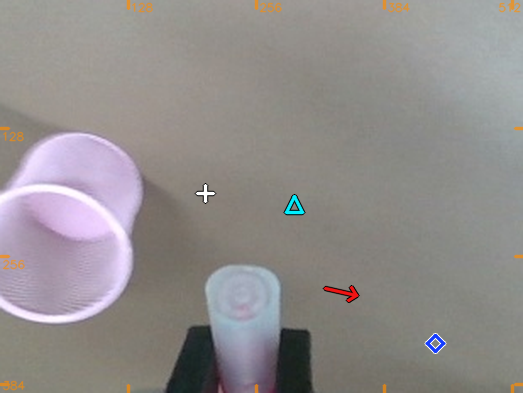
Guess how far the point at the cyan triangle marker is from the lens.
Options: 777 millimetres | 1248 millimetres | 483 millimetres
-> 483 millimetres
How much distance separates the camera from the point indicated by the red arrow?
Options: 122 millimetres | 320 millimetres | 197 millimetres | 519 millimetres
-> 519 millimetres
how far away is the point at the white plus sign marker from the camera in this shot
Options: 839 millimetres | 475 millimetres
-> 475 millimetres
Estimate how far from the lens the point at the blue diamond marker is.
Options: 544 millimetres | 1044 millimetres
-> 544 millimetres
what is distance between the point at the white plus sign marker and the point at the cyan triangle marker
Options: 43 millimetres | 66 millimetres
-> 66 millimetres
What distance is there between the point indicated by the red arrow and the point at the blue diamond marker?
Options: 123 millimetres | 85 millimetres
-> 85 millimetres
